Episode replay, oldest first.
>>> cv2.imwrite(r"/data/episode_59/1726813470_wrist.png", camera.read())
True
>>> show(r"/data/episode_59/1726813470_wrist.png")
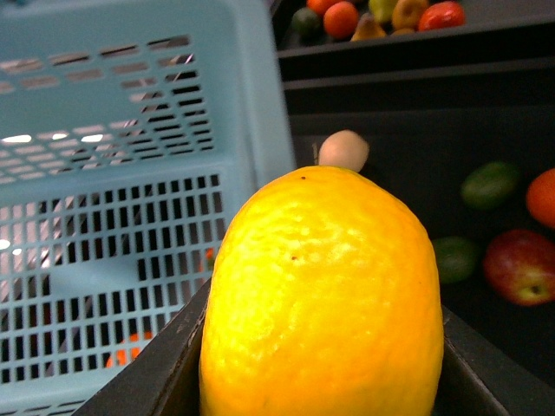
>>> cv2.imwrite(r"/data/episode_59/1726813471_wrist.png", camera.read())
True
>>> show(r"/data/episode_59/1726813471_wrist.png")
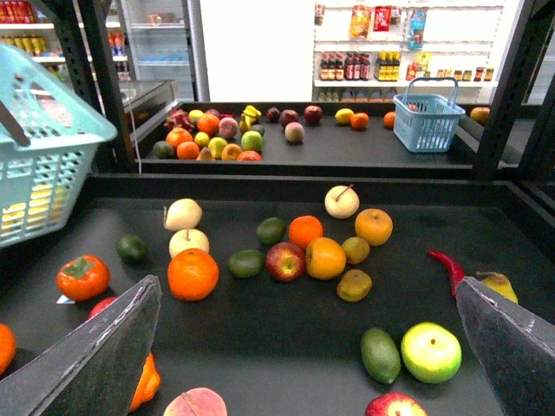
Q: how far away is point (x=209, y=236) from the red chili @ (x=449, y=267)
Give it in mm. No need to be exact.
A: 548 mm
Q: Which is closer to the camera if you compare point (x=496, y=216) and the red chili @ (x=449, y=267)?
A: the red chili @ (x=449, y=267)
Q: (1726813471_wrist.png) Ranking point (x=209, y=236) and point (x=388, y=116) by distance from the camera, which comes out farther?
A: point (x=388, y=116)
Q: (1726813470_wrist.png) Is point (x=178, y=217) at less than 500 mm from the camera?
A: yes
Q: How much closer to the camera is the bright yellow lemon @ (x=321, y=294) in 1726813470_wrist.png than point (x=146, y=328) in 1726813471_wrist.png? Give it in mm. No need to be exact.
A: 30 mm
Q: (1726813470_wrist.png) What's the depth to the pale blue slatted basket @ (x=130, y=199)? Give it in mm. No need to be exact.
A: 345 mm
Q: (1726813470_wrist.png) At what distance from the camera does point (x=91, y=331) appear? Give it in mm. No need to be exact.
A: 333 mm
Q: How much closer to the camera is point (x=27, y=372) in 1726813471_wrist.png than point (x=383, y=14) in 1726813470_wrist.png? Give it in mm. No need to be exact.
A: 738 mm
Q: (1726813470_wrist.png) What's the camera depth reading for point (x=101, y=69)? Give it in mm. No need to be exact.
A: 217 mm
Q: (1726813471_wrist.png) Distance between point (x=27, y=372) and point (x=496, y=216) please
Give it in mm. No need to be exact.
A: 1070 mm
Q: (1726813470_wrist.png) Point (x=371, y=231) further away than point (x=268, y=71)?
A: no
